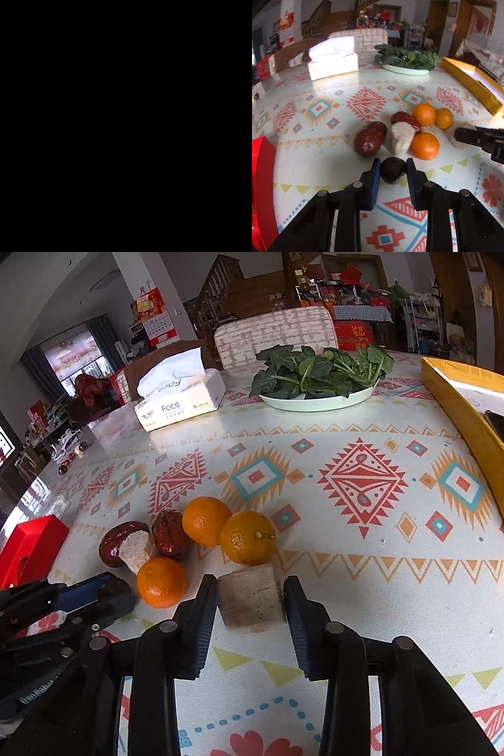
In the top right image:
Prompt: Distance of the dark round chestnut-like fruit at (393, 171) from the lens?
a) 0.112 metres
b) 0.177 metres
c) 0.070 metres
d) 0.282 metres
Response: a

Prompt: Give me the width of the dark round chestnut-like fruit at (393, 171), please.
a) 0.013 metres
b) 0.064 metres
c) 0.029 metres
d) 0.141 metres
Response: c

